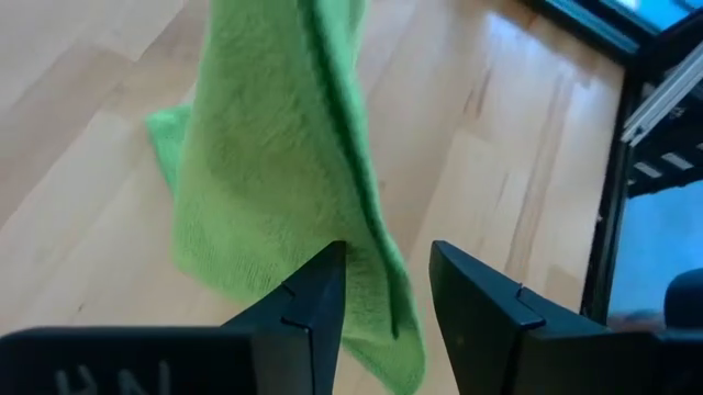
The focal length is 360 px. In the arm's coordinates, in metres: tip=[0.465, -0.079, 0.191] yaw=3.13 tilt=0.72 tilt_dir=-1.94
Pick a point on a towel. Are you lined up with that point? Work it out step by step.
Towel: at (289, 184)
Spot straight below the gripper: (381, 264)
Offset right in the picture ≈ -0.029 m
Offset up in the picture ≈ 0.029 m
Picture right, in the arm's axes = (cos(yaw), sin(yaw)) = (cos(3.13), sin(3.13)) = (-1.000, 0.012)
Picture up, in the arm's axes = (-sin(yaw), cos(yaw)) = (-0.012, -1.000)
Move = offset right * picture right + offset up * picture up = -0.029 * (-1.000, 0.012) + 0.029 * (-0.012, -1.000) = (0.029, -0.029) m
New position = tip + move = (0.465, -0.079) + (0.029, -0.029) = (0.494, -0.108) m
Length of the move = sqrt(0.029^2 + (-0.029)^2) = 0.041 m
Lined up (within 0.02 m)? 0.041 >= 0.02, so no
